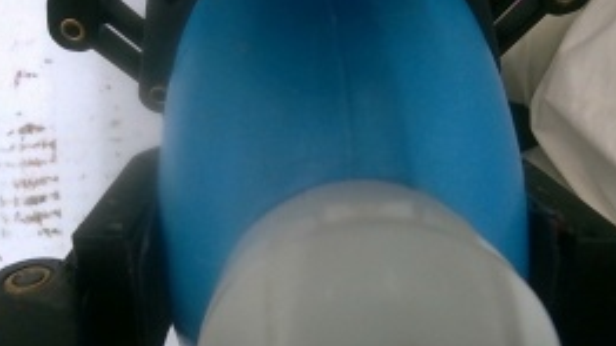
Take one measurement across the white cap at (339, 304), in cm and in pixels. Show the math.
True size ~ 3.6 cm
Opposite edges: (212, 304), (539, 304)
Size in pixels = 539 - 212 = 327 px
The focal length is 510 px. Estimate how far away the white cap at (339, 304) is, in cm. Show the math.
Depth = focal length * true size / size in pixels = 510 * 3.6 / 327 = 5.6 cm
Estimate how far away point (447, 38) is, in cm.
7.5
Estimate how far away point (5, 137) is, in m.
0.32
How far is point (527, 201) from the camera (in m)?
0.08
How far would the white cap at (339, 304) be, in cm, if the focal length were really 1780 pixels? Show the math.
Depth = focal length * true size / size in pixels = 1780 * 3.6 / 327 = 19.6 cm
